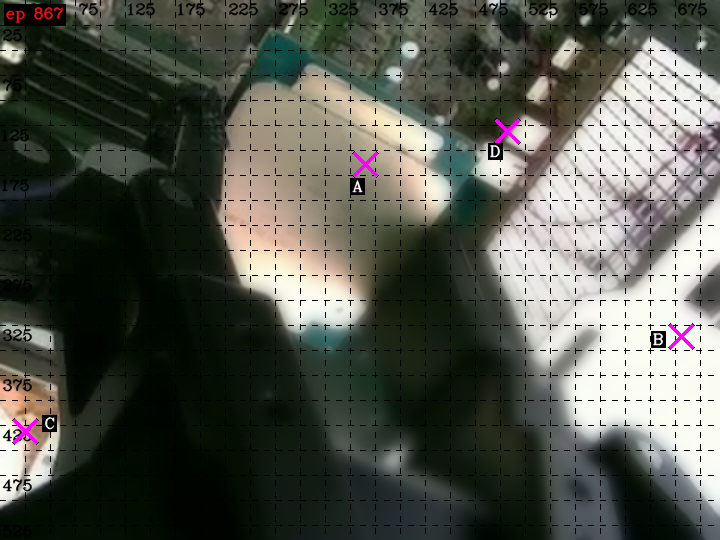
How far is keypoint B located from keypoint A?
Around 0.392 meters.
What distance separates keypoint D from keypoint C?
Around 0.327 meters.
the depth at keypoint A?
Around 0.152 meters.
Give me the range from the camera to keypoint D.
Around 0.367 meters.
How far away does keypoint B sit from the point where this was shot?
Around 0.495 meters.
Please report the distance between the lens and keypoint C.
Around 0.476 meters.
